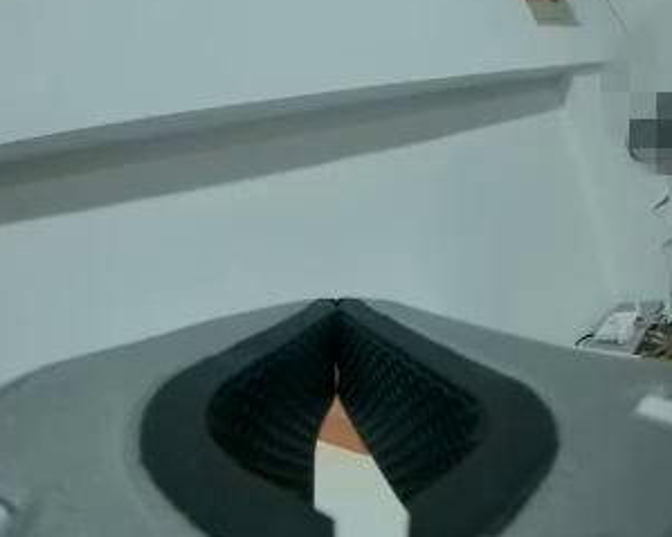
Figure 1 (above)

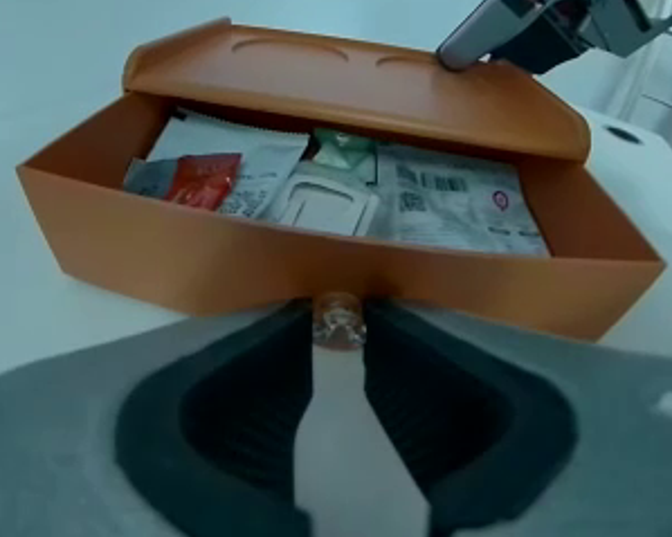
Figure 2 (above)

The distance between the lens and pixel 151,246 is 0.120 m.
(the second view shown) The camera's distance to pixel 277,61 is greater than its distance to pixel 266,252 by 0.046 m.
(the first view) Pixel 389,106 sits 0.965 m from the camera.
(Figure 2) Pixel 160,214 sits 0.110 m from the camera.
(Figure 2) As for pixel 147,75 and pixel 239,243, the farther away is pixel 147,75.
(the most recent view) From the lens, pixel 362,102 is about 0.141 m away.
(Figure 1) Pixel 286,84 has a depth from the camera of 0.705 m.
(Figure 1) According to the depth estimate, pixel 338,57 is 0.740 m from the camera.
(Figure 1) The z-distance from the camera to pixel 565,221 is 1.237 m.
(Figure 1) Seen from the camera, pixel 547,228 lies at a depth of 1.202 m.
